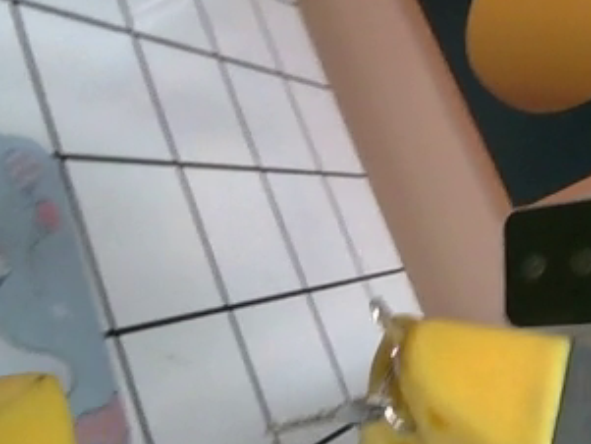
[INFO] measured depth of the spot at pixel (79, 18): 19.8 inches
[INFO] the spot at pixel (59, 340) or the spot at pixel (391, 301) in front: the spot at pixel (59, 340)
[INFO] the spot at pixel (454, 122) distance to camera: 31.1 inches
[INFO] the spot at pixel (405, 187) vs the spot at pixel (160, 116) farther: the spot at pixel (405, 187)
[INFO] the spot at pixel (50, 38) distance from viewpoint: 18.6 inches
